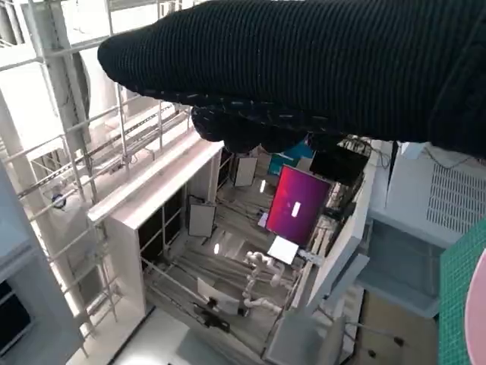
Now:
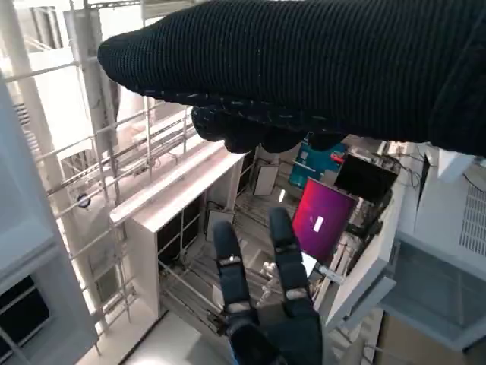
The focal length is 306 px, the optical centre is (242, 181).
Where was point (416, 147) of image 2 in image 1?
hidden
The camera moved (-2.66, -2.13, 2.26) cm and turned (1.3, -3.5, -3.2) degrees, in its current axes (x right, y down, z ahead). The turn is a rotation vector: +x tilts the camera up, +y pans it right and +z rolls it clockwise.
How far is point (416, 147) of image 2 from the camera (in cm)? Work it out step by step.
Same point in image 1: hidden, so can't triangulate
Estimated depth ≈ 216.9 cm
